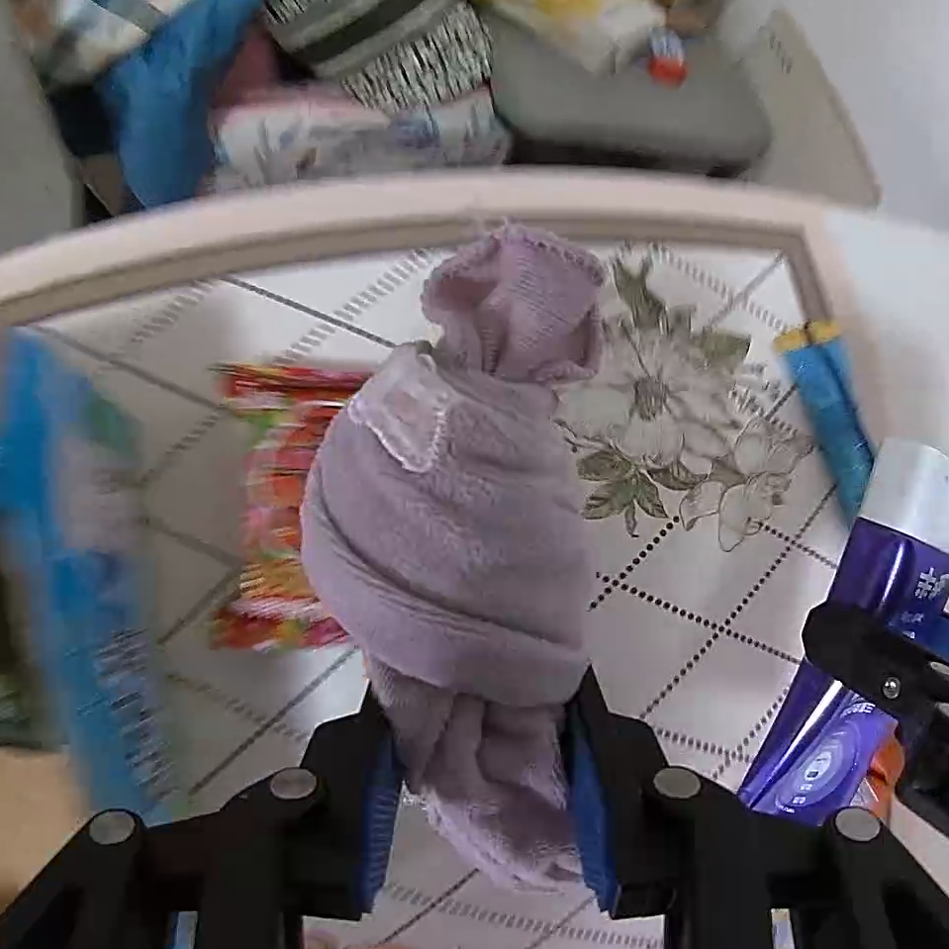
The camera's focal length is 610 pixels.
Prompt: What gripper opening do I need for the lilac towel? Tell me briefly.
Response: Around 50 mm, I'd say.

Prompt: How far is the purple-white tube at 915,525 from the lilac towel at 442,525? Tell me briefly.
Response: Approximately 135 mm.

